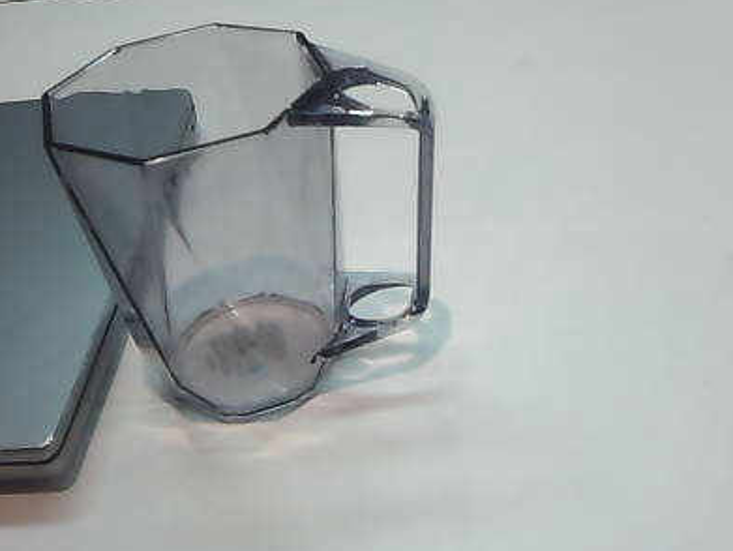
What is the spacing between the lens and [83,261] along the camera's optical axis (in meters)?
0.31

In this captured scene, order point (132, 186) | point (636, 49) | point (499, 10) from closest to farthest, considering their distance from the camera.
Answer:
point (132, 186) → point (636, 49) → point (499, 10)

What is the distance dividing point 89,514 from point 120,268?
0.245 feet

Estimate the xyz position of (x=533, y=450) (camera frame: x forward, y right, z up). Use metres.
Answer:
(0.251, 0.048, -0.051)

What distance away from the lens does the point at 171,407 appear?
0.910ft

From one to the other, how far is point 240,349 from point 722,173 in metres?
0.21

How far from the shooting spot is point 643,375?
269mm

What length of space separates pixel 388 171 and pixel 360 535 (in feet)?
0.60

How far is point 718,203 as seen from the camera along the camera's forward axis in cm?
33.3

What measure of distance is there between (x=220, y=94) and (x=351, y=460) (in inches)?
4.84

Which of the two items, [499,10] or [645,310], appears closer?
[645,310]

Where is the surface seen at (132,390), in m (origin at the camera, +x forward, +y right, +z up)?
(0.285, -0.079, -0.039)

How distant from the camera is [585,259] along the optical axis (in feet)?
1.04

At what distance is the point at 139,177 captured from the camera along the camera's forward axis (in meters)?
0.20

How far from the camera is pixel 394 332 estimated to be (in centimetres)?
27.8

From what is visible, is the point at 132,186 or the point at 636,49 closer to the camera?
the point at 132,186

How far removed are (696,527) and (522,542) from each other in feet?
0.15

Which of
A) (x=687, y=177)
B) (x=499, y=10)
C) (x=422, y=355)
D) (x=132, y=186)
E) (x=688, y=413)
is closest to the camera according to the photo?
(x=132, y=186)

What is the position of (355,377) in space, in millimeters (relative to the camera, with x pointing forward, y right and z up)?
(280, -4, -34)

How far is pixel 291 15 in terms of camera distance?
0.53 meters

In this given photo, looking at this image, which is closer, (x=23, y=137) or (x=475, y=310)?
(x=475, y=310)

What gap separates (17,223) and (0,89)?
0.19m

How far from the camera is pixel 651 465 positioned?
0.797 feet
